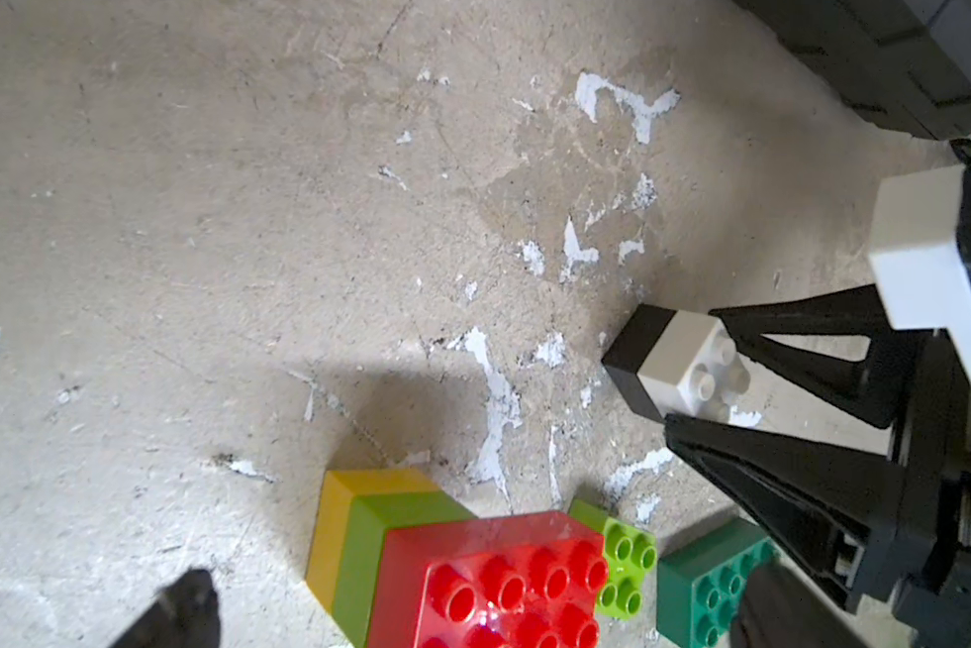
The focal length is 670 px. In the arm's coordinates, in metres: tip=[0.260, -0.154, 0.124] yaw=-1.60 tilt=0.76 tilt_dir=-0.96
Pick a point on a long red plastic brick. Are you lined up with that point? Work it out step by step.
Long red plastic brick: pixel (485, 590)
Going straight down, the gripper lands at: (249, 409)
Gap right in the image ≈ 0.037 m
Gap up in the image ≈ -0.036 m
Image right, in the arm's axes = (cos(yaw), sin(yaw)) = (cos(-1.60), sin(-1.60)) = (-0.029, -1.000)
Image up, in the arm's axes = (-sin(yaw), cos(yaw)) = (1.000, -0.029)
Move = gap right × image right + gap up × image up = 0.037 × (-0.029, -1.000) + (-0.036) × (1.000, -0.029) = (-0.037, -0.036) m
Target = tip + move = (0.260, -0.154) + (-0.037, -0.036) = (0.223, -0.190) m
Length of the move = √((-0.037)² + (-0.036)²) = 0.052 m
Lined up (within 0.02 m)? 0.052 ≥ 0.02, so no
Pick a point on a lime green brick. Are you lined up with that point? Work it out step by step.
Lime green brick: pixel (631, 544)
Going straight down, the gripper lands at: (249, 409)
Gap right in the image ≈ 0.131 m
Gap up in the image ≈ -0.067 m
Image right, in the arm's axes = (cos(yaw), sin(yaw)) = (cos(-1.60), sin(-1.60)) = (-0.029, -1.000)
Image up, in the arm's axes = (-sin(yaw), cos(yaw)) = (1.000, -0.029)
Move = gap right × image right + gap up × image up = 0.131 × (-0.029, -1.000) + (-0.067) × (1.000, -0.029) = (-0.071, -0.129) m
Target = tip + move = (0.260, -0.154) + (-0.071, -0.129) = (0.189, -0.283) m
Length of the move = √((-0.071)² + (-0.129)²) = 0.147 m
Lined up (within 0.02 m)? 0.147 ≥ 0.02, so no
